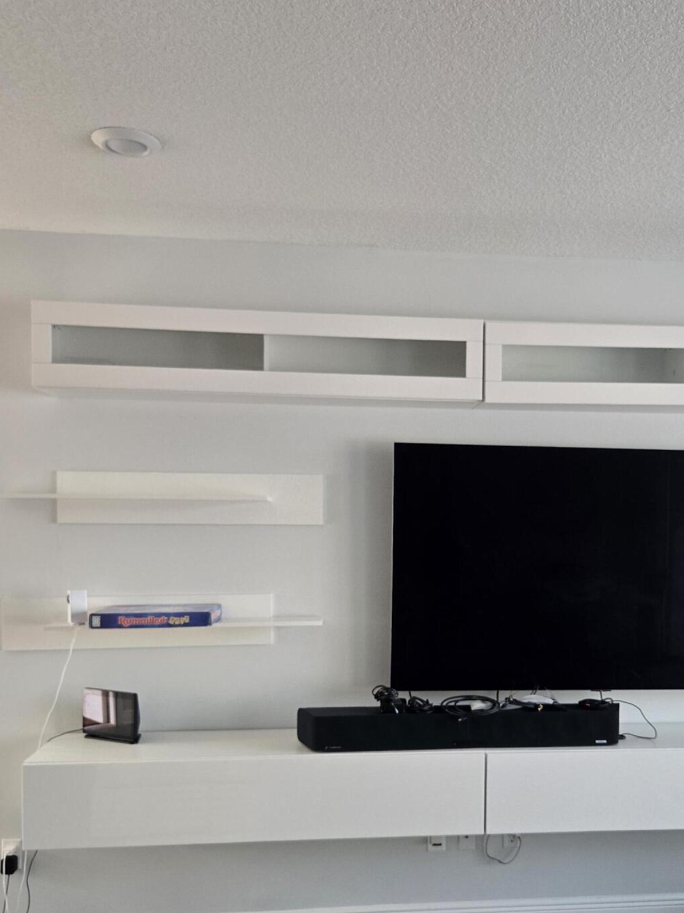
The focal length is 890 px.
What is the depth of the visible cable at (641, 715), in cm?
343.9
